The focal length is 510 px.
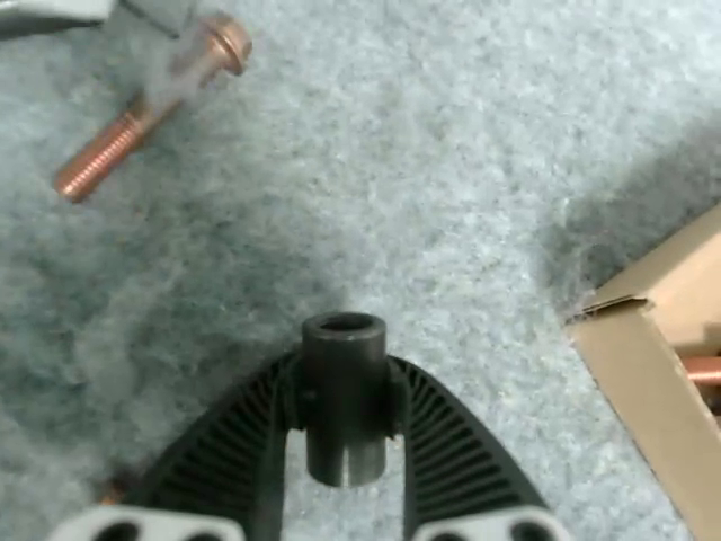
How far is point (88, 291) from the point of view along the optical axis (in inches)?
5.40

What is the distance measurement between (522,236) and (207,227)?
0.105m

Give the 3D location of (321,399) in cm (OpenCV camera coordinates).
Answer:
(-1.1, 2.8, 11.0)

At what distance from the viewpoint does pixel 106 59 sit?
0.503 ft

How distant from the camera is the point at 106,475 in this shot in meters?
0.128

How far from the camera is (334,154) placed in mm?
166

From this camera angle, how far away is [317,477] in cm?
11.4

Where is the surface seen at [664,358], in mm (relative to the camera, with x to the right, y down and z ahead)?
(80, 24, 141)

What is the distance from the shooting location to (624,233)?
19.0 centimetres

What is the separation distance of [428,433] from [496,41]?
159 mm

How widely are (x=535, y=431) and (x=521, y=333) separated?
0.102 ft

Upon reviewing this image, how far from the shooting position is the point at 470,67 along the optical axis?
19.0 cm

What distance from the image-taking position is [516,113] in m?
0.190

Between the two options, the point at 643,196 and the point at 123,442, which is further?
the point at 643,196

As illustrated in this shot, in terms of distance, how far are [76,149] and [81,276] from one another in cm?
3.7

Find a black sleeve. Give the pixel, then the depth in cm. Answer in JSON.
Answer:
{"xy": [344, 433], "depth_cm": 11.0}
